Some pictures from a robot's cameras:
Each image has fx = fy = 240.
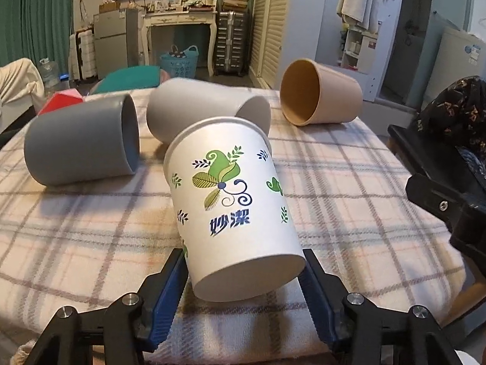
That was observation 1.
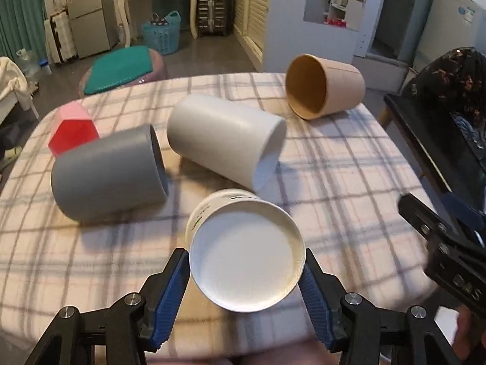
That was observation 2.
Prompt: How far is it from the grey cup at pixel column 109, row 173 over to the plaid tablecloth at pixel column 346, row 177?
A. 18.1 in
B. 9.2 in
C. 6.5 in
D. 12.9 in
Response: B

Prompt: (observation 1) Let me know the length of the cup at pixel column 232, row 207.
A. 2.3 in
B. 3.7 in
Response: B

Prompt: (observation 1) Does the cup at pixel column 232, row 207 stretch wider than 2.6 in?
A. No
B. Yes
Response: A

